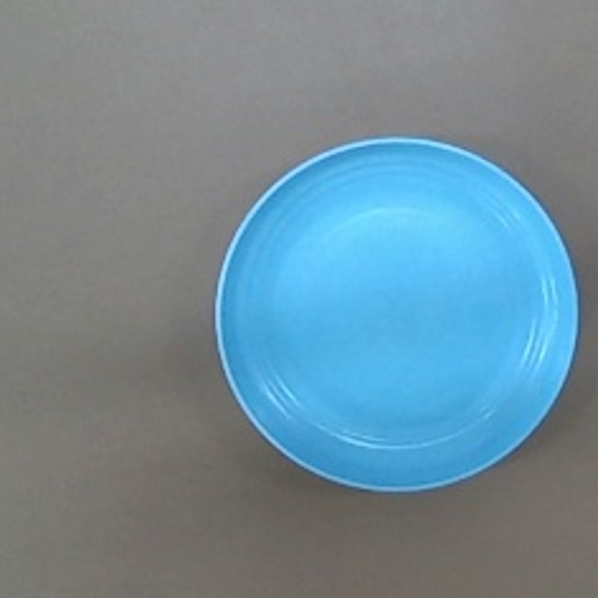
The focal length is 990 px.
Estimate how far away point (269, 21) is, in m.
0.53
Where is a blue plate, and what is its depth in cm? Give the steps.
Position in the image: (396, 305)
Endpoints: (216, 315), (576, 315)
Span in pixels = 576 - 216 = 360 px
True span ≈ 19.6 cm
Distance = focal length · true span / span in pixels = 990 · 19.6 / 360 = 53.9 cm
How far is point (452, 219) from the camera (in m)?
0.55
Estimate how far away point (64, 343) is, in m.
0.56
